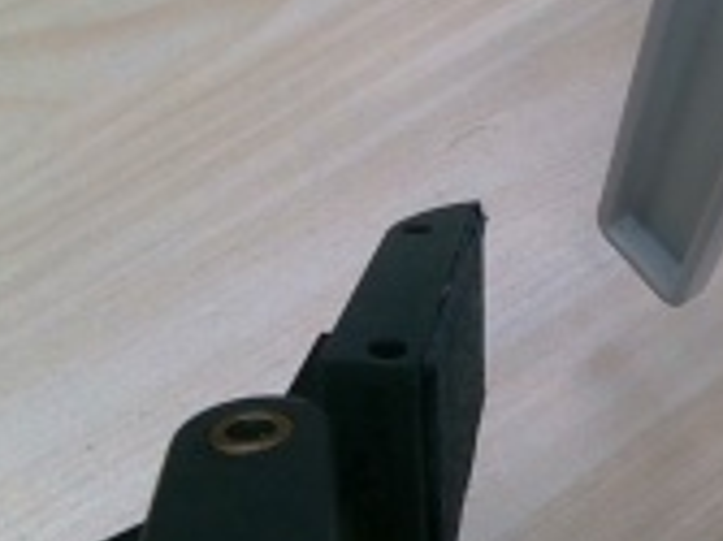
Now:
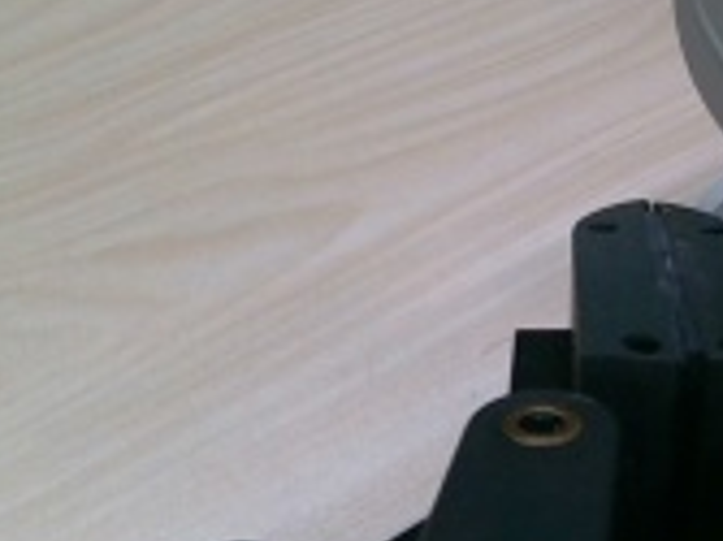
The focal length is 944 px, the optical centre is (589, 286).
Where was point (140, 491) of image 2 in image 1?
[43, 320]
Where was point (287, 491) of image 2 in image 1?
[221, 313]
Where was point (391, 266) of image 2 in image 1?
[335, 51]
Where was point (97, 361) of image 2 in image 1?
out of view
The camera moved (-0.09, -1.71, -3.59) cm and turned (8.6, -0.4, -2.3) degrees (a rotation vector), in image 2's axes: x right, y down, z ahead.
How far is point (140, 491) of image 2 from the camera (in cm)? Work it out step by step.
Match in image 1: (43, 320)
Lens distortion: small
With the camera's turn undone = (43, 320) rotated by (-8.6, 0.4, 2.3) degrees = (40, 441)
Shift in x = 40 − 140 = -100 px
Pixels from centre = 40 − 589 = -549 px
Depth = (focal length × move right − pixels from centre × move ahead) / shift = (944 × (-0.09) − (-549) × (-3.59)) / (-100) = (-84.96 − 1970.91) / (-100) = -2055.87 / (-100) = 20.6 cm
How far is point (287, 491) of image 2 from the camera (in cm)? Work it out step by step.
Match in image 1: (221, 313)
Lens distortion: small
With the camera's turn undone = (221, 313) rotated by (-8.6, 0.4, 2.3) degrees = (220, 441)
Shift in x = 220 − 287 = -67 px
Pixels from centre = 220 − 589 = -369 px
Depth = (focal length × move right − pixels from centre × move ahead) / shift = (944 × (-0.09) − (-369) × (-3.59)) / (-67) = (-84.96 − 1324.71) / (-67) = -1409.67 / (-67) = 21.0 cm
